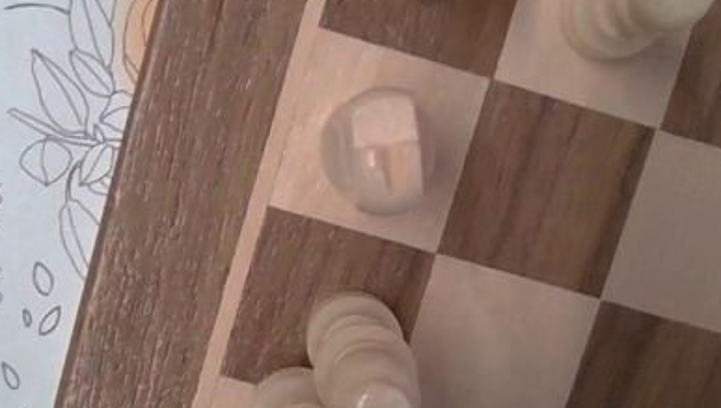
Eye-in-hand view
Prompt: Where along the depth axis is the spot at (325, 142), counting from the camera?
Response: 128 mm

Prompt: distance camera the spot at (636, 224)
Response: 140 mm

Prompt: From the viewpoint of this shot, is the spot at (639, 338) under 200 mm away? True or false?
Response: true

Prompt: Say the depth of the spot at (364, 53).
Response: 133 mm

